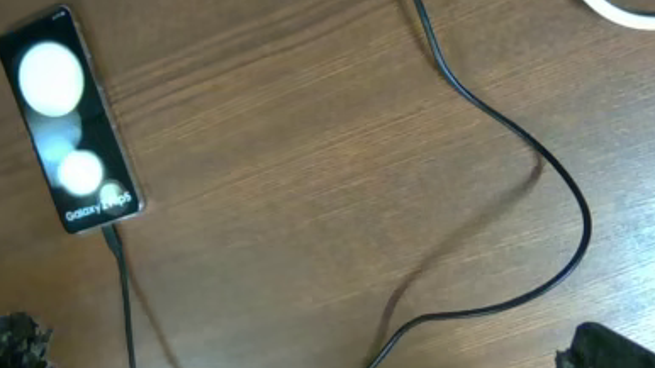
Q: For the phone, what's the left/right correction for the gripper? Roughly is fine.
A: 8 in left.
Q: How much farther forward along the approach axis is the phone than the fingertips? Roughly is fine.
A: About 13 in.
